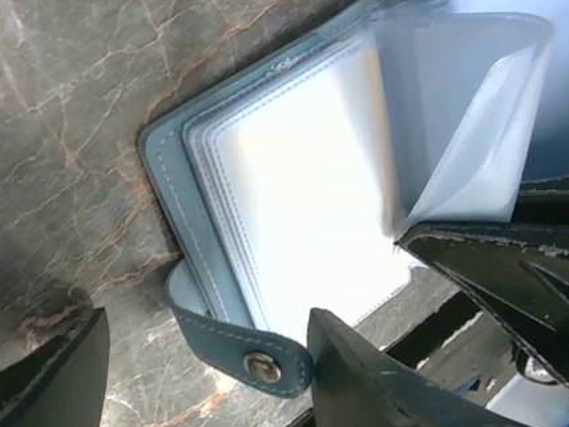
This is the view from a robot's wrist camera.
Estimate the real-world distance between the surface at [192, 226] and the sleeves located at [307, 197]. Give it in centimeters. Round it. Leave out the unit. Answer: 4
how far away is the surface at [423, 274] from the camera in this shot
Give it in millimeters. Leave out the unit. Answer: 280
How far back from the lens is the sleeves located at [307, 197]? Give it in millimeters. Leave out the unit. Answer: 171
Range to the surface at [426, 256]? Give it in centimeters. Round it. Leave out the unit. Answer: 19
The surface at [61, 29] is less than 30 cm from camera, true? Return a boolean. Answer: True
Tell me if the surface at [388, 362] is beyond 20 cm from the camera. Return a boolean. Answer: False
